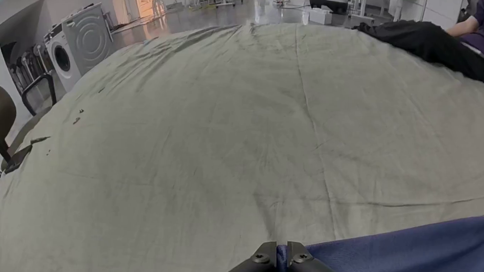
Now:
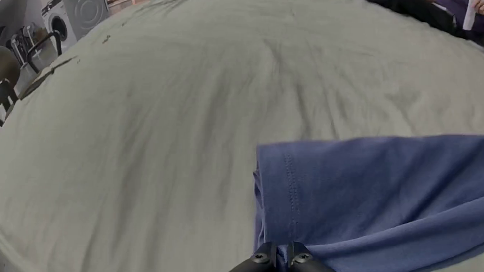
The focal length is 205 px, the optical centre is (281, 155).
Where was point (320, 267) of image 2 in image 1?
on the gripper
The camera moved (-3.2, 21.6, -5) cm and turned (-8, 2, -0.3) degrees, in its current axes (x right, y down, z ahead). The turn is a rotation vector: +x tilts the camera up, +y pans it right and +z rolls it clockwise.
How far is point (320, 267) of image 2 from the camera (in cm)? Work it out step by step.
In image 1: it moves with the camera, so can't triangulate
Estimated depth ≈ 7.8 cm
